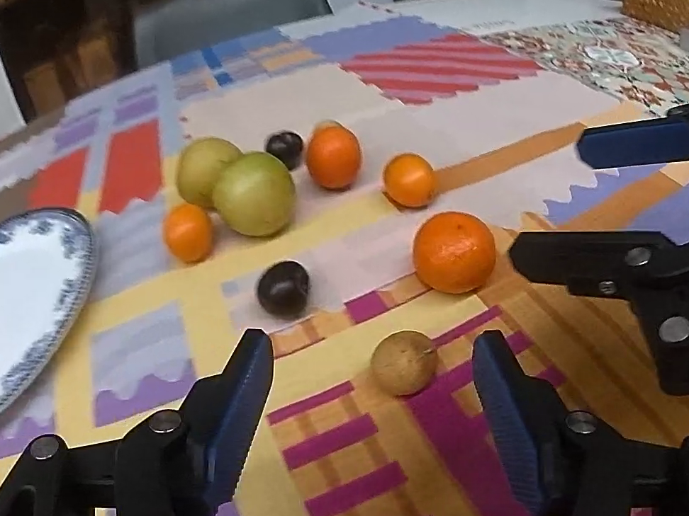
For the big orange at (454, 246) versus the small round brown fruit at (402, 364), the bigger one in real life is the big orange.
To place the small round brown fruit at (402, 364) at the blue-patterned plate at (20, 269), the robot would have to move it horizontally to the left in the image.
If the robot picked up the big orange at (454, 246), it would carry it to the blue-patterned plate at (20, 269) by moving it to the left in the frame.
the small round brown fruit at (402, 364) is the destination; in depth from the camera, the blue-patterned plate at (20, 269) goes closer
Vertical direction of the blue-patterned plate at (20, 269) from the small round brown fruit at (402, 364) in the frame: up
